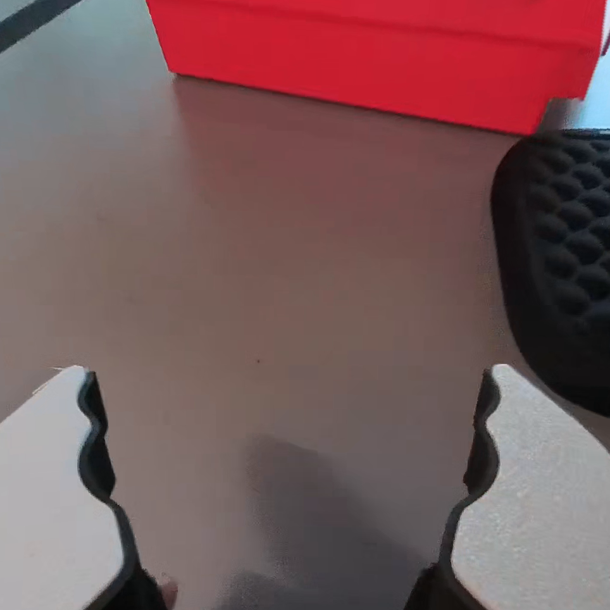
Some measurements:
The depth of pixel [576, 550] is 7 cm.
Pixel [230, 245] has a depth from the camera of 27 cm.
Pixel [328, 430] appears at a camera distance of 19 cm.
